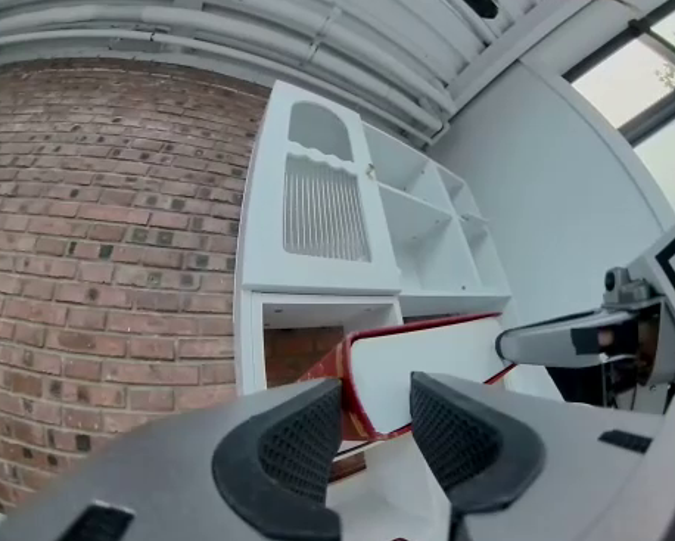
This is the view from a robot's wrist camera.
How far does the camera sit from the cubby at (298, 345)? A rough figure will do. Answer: 62cm.
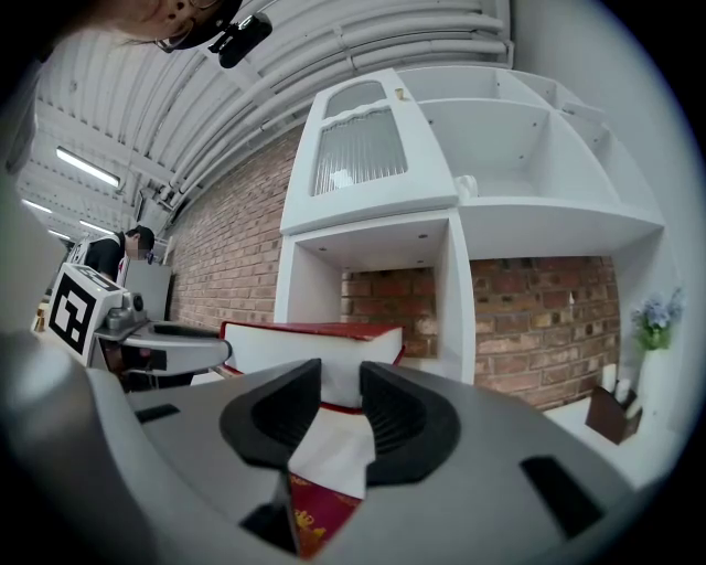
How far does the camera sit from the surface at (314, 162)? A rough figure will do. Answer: 31cm.
